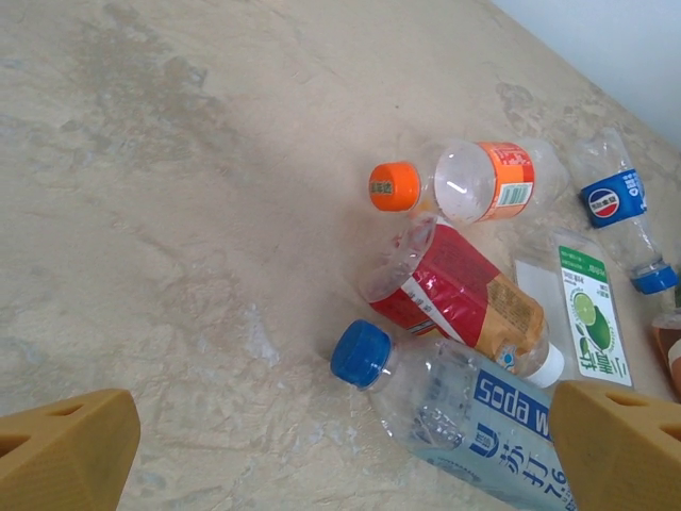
Q: If the image is split into two equal columns numbered 0 and 1 from the left, which holds the blue-capped bottle @ [607, 178], column 0 or column 1? Return JSON.
A: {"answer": "column 1"}
Q: If the camera moved only as far as the orange cap @ [394, 181] is away, would it still fall short of the blue label @ [615, 199]? Return JSON.
A: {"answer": "yes"}
Q: Viewing this image upside down (turned, not mirrored), which side of the orange cap @ [394, 181] is the blue label @ [615, 199] on, right or left? Return JSON.
A: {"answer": "left"}
Q: If I flick the blue label @ [615, 199] sideways toward whichever left-or-right border of the image is farthest, does it go left or right? Return JSON.
A: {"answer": "left"}
